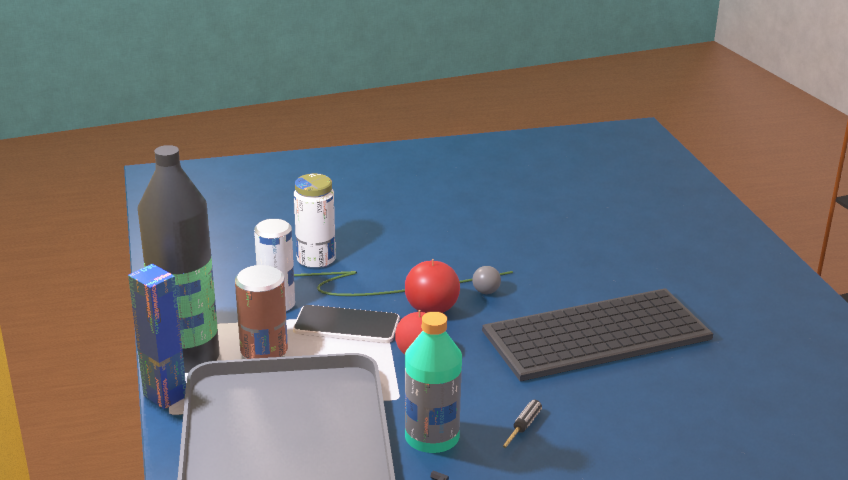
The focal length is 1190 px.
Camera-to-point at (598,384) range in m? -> 1.60
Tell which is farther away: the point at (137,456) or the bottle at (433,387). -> point at (137,456)
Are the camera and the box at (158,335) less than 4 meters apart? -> yes
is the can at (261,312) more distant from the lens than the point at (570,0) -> no
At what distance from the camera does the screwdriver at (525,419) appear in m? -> 1.50
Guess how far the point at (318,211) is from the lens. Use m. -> 1.80
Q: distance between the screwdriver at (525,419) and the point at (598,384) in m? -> 0.15
